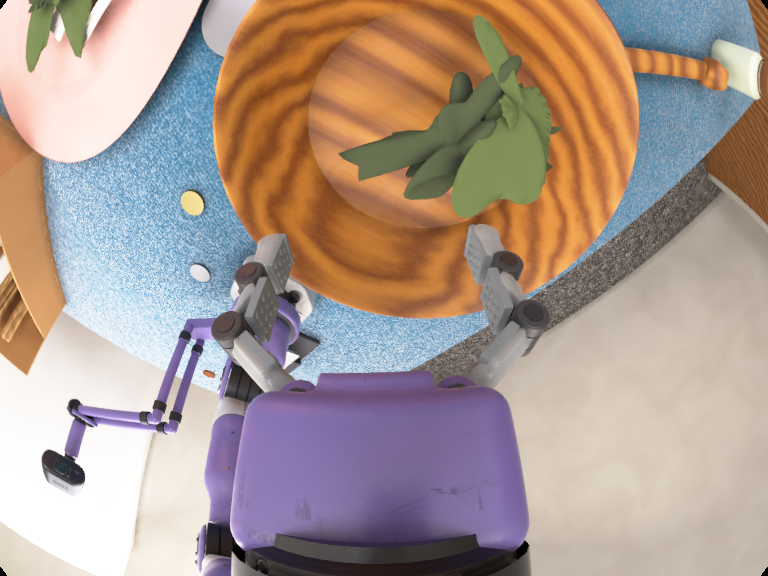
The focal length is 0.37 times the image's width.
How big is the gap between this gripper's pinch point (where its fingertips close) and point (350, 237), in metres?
0.249

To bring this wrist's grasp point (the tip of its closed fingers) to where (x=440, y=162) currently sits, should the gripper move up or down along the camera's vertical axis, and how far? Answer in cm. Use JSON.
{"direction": "up", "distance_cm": 9.6}

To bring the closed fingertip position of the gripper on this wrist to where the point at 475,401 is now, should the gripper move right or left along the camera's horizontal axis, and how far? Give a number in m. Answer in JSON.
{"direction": "right", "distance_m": 0.022}

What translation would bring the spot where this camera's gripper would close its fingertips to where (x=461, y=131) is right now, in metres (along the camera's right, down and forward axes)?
(0.074, -0.122, 0.100)

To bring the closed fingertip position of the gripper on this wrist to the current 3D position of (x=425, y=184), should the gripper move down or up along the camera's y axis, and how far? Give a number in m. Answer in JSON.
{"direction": "up", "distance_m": 0.082}

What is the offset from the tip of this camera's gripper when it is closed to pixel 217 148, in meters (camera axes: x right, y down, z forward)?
(-0.140, -0.098, 0.067)

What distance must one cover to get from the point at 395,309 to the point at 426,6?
0.363 metres

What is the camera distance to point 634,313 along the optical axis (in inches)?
56.17

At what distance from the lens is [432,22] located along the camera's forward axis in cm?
20.8

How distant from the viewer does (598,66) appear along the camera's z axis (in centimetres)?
16.2

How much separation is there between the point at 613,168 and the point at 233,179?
1.299ft

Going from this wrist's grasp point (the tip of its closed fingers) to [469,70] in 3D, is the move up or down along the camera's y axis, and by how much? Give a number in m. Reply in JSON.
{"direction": "up", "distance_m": 0.225}

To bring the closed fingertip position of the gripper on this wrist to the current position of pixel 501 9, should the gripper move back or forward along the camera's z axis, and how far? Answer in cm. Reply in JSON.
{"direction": "forward", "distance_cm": 4.2}

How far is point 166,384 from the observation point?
35.4 centimetres

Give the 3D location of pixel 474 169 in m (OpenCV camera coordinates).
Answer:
(0.082, -0.107, 0.234)

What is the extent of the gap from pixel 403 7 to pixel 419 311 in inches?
14.28

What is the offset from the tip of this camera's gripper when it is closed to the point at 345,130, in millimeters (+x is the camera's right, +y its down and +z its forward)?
(-43, -166, 173)

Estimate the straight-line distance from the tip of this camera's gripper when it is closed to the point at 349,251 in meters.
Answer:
0.243

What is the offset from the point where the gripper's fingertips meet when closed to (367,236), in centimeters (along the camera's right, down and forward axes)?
(-1.9, -4.9, 25.4)

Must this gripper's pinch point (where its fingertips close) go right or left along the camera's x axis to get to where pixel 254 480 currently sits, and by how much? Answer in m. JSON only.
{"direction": "left", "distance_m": 0.023}
